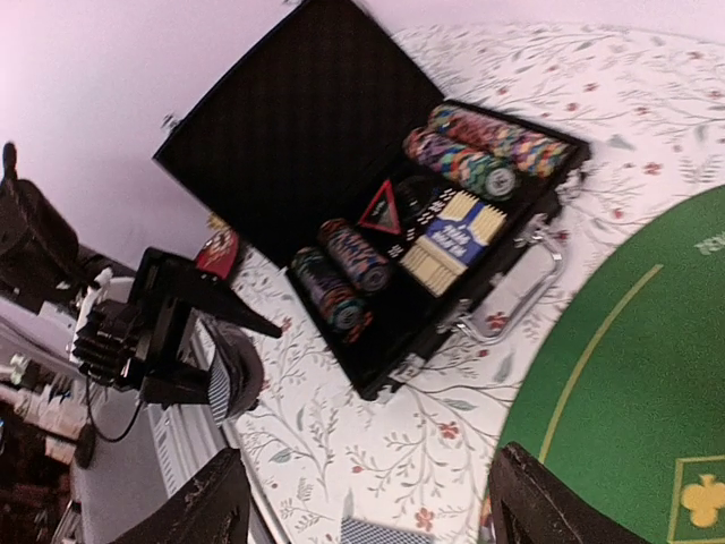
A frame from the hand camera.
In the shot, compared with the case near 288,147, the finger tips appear lower.
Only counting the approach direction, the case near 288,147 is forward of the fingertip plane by 38.0 cm.
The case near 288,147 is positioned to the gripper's left.
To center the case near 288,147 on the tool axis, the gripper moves 8.7 cm left and 3.4 cm up.
